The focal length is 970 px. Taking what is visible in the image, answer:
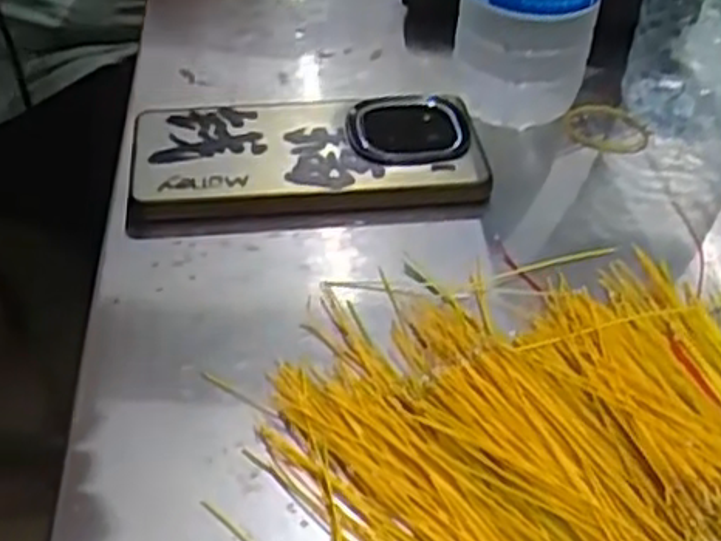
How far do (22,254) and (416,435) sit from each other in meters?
0.748

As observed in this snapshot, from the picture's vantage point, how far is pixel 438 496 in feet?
1.029

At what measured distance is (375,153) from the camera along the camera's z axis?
445 millimetres

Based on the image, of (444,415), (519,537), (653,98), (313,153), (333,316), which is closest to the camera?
(519,537)

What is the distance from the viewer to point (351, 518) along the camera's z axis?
1.024 ft

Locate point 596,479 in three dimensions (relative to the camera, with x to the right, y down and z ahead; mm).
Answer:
(72, 65, 306)

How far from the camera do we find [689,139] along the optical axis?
496 millimetres

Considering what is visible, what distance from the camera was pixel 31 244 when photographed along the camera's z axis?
0.958 metres

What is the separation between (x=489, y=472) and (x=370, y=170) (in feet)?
0.557

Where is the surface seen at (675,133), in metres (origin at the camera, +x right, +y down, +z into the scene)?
(0.154, -0.067, 0.496)

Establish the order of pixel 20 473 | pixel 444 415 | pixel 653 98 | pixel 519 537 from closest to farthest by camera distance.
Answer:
pixel 519 537, pixel 444 415, pixel 653 98, pixel 20 473

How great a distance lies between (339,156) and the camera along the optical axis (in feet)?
1.459

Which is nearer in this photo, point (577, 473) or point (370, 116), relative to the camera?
point (577, 473)

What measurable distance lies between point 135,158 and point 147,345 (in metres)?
0.100

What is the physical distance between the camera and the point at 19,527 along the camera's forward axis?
115.3cm

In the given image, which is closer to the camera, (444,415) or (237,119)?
(444,415)

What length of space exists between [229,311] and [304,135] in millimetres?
104

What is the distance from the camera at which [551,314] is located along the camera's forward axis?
14.02 inches

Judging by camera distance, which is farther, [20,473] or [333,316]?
[20,473]

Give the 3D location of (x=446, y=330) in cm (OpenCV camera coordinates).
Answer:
(3.2, 2.3, 37.2)

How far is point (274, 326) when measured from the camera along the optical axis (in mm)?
387

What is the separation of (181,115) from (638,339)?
242mm

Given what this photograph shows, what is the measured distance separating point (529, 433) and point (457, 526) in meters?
0.039
